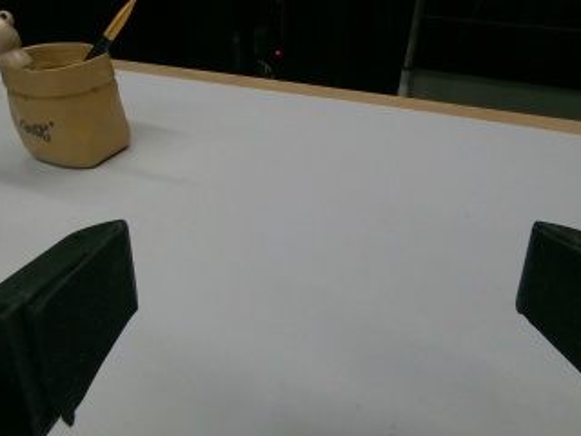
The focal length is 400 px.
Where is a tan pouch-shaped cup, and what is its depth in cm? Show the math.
Location: (68, 113)
Opposite edges: (12, 119), (117, 91)
Size in the image = √((117 − 12)² + (119 − 91)²) = 109 px
Physical size ≈ 8.0 cm
Depth = focal length × physical size ÷ size in the image = 400 × 8.0 ÷ 109 = 29.4 cm
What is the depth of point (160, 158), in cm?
31.8
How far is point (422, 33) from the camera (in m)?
1.541
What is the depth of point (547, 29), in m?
1.351
